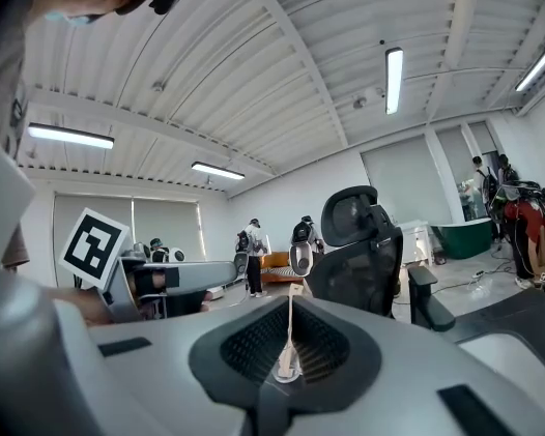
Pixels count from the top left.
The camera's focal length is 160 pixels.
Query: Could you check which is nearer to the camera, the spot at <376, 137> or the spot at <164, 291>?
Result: The nearer one is the spot at <164, 291>.
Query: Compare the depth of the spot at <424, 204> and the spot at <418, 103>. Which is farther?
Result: The spot at <424, 204>, by depth.
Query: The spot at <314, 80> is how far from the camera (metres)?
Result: The depth is 1.46 m.
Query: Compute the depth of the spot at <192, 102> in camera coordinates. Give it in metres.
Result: 1.65 m from the camera.
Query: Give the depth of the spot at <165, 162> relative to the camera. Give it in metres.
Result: Roughly 2.77 m.
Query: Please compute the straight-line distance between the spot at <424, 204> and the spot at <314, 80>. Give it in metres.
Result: Roughly 3.01 m.
